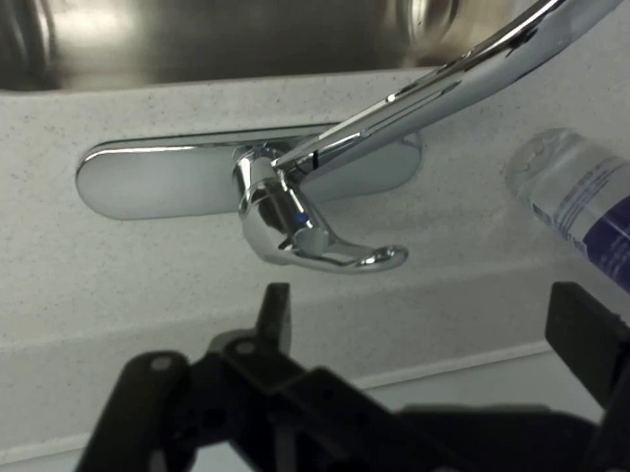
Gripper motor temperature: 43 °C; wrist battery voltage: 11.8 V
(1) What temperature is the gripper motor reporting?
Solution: The gripper motor is reporting 43 °C.
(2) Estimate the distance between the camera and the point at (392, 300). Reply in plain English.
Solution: Looks like 45.0 cm.
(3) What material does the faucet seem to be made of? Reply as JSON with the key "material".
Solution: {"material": "metal"}
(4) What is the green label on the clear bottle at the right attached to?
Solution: The label on the clear bottle is not green but dark blue or purple, and it is on the bottle's side.
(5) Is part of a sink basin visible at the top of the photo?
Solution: Yes, it is.
